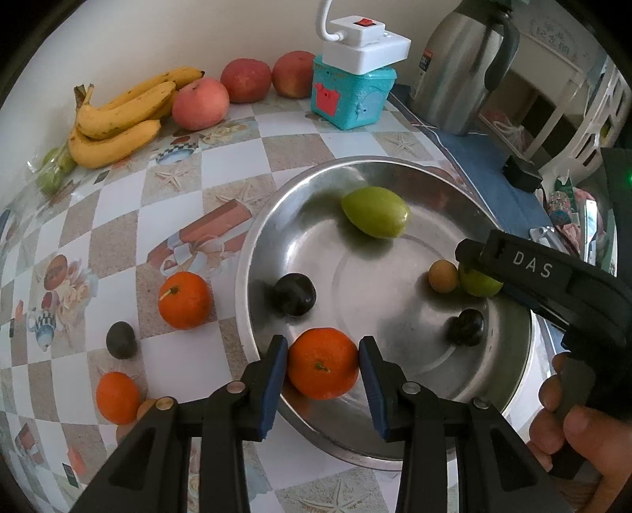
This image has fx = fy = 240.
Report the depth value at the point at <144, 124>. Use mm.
Maybe 191mm.
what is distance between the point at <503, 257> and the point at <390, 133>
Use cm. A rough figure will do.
Looks like 25cm.
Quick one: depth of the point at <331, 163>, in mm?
The depth is 175mm.
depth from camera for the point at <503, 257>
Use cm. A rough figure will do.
9cm, roughly.
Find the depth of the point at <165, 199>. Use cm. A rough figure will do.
The camera is 18cm from the point at <165, 199>.
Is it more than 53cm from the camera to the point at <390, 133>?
No
